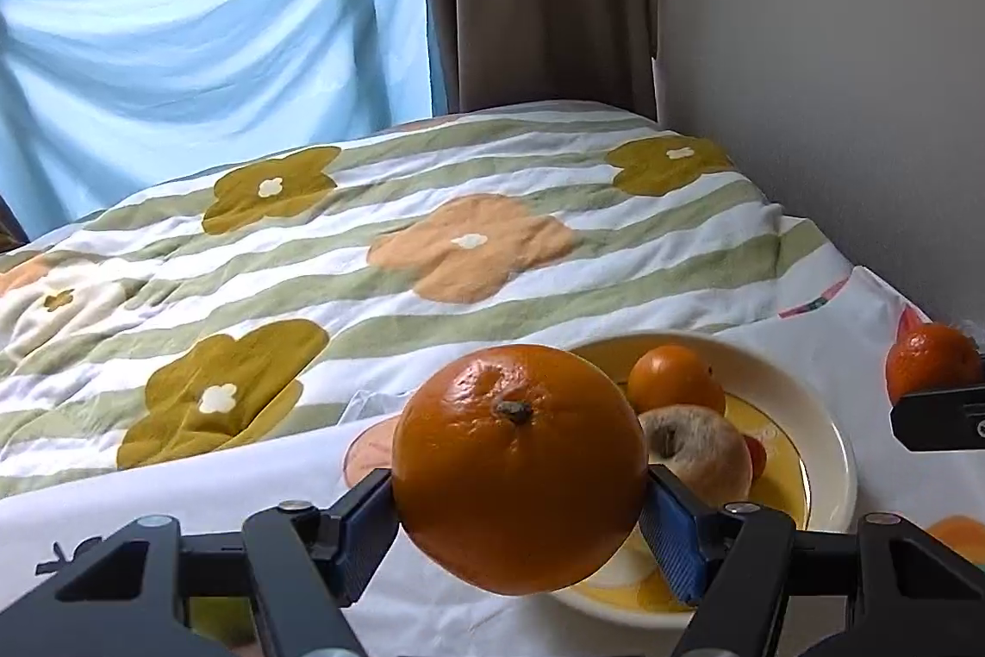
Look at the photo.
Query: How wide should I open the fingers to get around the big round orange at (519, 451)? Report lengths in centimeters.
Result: A grasp on the big round orange at (519, 451) requires a jaw opening of about 5.4 centimeters.
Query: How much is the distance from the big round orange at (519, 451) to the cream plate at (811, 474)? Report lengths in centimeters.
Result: Measured point to point, the big round orange at (519, 451) and the cream plate at (811, 474) are 26.0 centimeters apart.
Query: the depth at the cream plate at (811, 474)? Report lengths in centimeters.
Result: Relative to the camera, the cream plate at (811, 474) sits at a depth of 32.1 centimeters.
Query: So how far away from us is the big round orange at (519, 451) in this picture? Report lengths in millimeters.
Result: Looking through the camera, the big round orange at (519, 451) is about 124 millimeters away.
